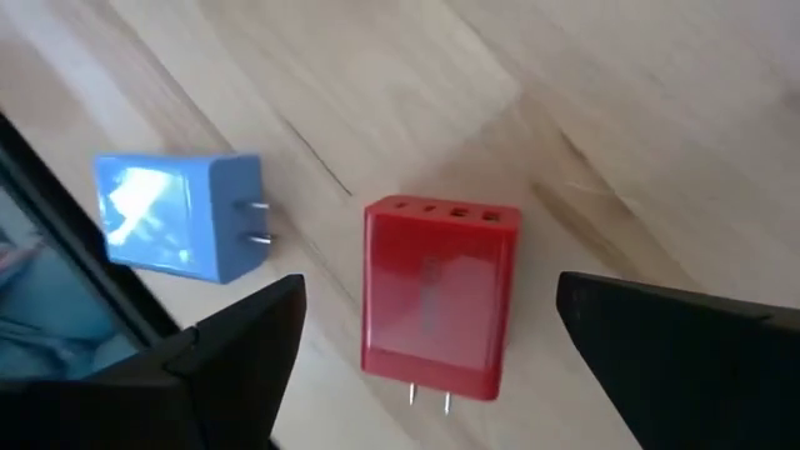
(1) If the wrist camera were remounted upside down, on which side of the gripper would the pale-blue plug show up in its photos, left or right?
A: left
B: right
Solution: B
(2) If I want to set a napkin beside the pale-blue plug on the side facing the red charger block seen at (440, 294), which side of the pale-blue plug is that in the image, right or left?
A: right
B: left
Solution: A
